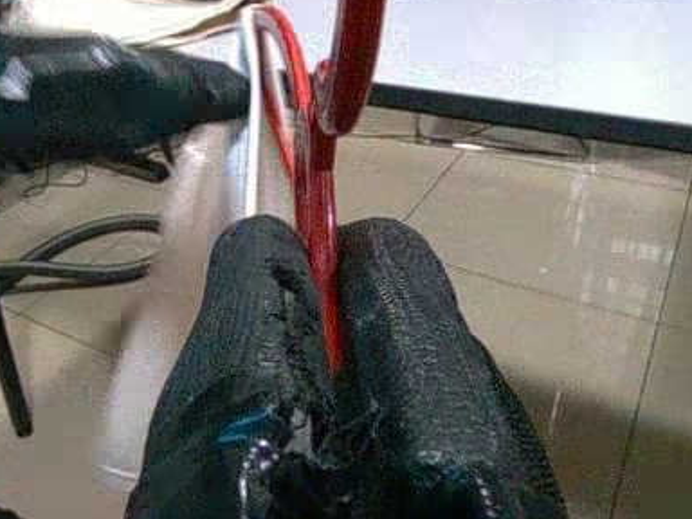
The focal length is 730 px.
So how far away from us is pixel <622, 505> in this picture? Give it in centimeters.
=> 105.4 centimeters
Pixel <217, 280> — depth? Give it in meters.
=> 0.076 meters
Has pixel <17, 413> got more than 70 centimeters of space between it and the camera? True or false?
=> True
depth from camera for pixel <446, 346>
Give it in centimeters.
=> 7.1 centimeters
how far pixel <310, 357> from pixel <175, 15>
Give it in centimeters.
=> 62.5 centimeters
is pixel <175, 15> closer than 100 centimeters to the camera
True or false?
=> True
